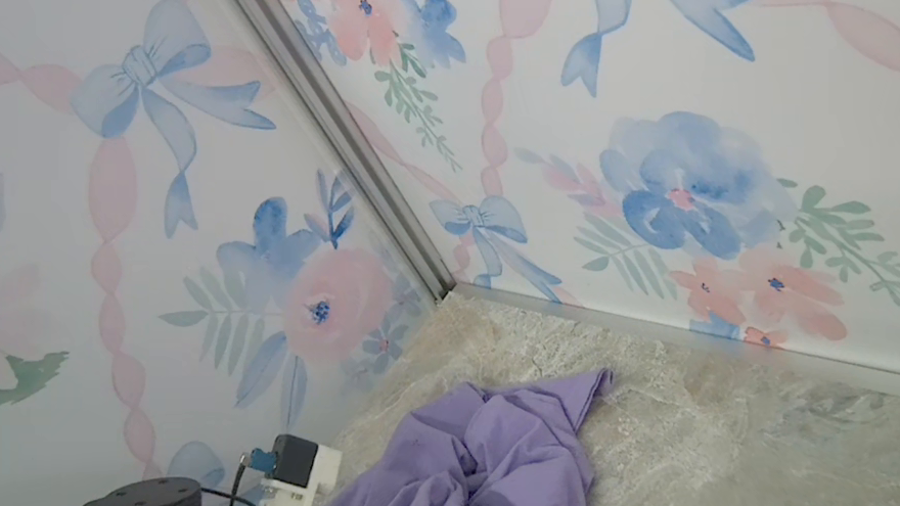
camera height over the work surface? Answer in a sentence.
It's 473 mm up.
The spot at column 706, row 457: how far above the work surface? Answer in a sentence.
It's 0 mm up.
